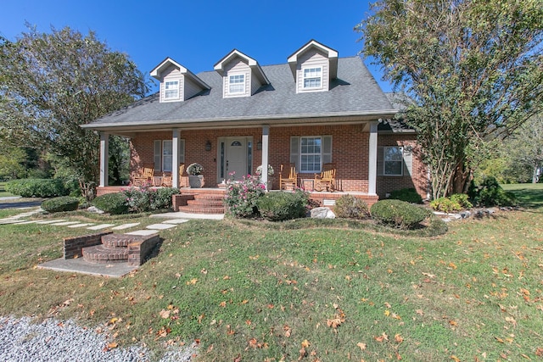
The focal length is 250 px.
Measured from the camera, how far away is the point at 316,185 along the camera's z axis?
9.16 meters

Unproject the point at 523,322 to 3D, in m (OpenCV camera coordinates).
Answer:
(2.98, 1.67, 2.90)

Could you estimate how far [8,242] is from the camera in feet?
17.4

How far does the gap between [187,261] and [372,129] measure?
6661 mm

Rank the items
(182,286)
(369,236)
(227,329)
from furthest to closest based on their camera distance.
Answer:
1. (369,236)
2. (182,286)
3. (227,329)

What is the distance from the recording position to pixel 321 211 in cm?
728

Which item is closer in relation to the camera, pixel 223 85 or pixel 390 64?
pixel 390 64

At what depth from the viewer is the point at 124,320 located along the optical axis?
2799 mm

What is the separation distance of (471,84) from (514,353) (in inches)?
310

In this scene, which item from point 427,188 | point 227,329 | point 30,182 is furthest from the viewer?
point 30,182

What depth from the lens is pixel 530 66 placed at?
6.86 m

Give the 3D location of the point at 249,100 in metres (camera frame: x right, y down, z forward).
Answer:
(-0.94, -3.37, 10.27)

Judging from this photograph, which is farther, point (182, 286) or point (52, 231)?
point (52, 231)

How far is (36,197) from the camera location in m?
15.9

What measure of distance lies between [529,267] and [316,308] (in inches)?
159

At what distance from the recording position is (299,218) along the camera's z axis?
6.90 metres

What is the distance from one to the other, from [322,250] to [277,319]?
2136 millimetres

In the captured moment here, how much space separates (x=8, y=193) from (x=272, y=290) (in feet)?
79.8

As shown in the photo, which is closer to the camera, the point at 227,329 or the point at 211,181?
the point at 227,329

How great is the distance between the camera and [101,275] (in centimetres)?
382

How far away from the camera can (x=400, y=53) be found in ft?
27.9

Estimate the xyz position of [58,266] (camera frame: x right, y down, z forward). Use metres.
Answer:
(-3.56, 1.43, 4.11)

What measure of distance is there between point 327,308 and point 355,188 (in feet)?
24.3
